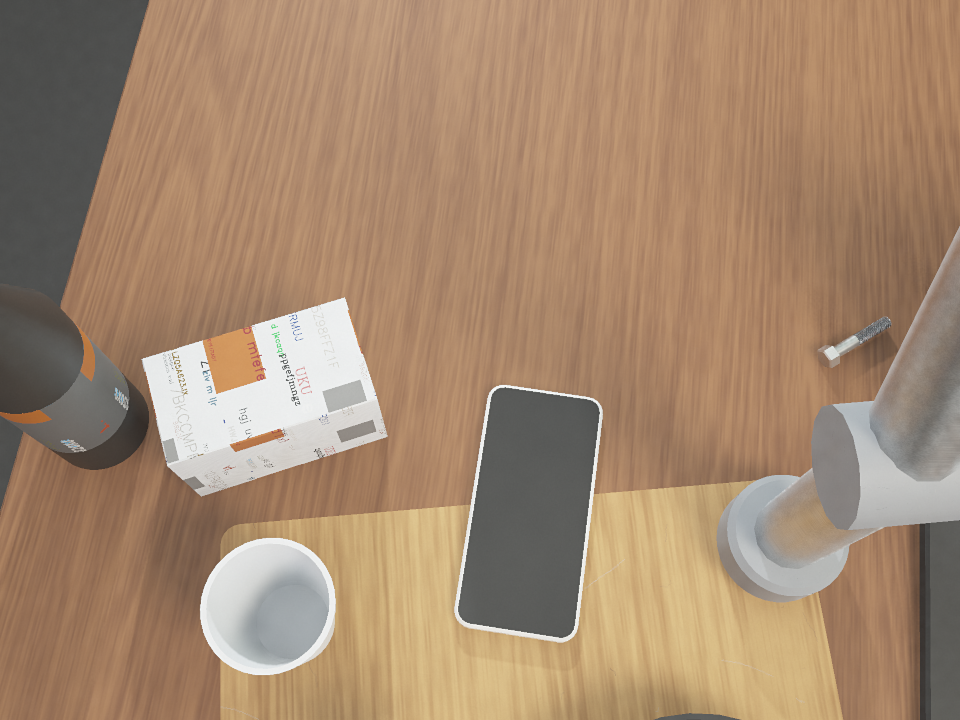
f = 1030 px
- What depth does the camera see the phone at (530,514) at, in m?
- 0.612 metres.
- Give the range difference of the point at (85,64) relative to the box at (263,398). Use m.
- 1.103 metres.
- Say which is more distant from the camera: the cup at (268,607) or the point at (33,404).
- The cup at (268,607).
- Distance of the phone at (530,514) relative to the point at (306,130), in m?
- 0.308 metres.
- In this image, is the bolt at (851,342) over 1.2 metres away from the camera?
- No.
